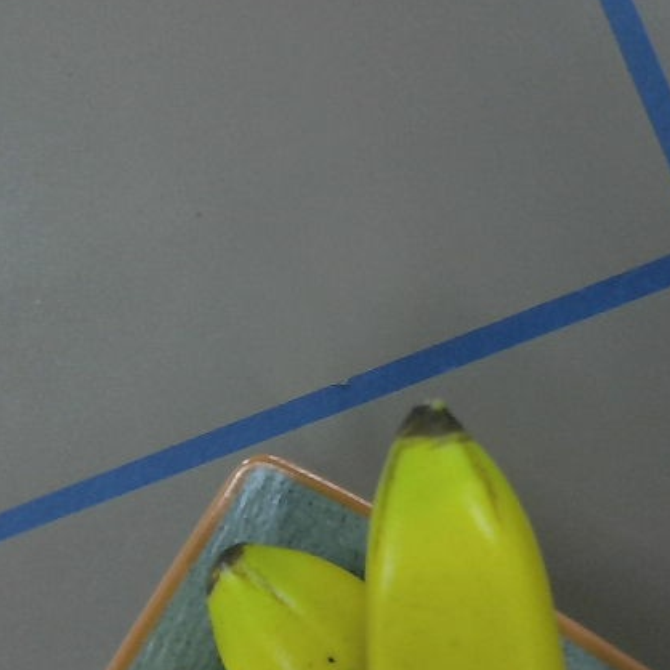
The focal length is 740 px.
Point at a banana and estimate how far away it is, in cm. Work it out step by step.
Position in the image: (467, 664)
Opposite edges: (368, 588), (547, 579)
Apparent span = √((547 - 368)² + (588 - 579)²) = 179 px
Actual span ≈ 3.3 cm
Distance from the camera = focal length × actual span / apparent span = 740 × 3.3 / 179 = 13.6 cm
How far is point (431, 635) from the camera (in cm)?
12.9
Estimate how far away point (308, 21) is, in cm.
27.5
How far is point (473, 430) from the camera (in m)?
0.251
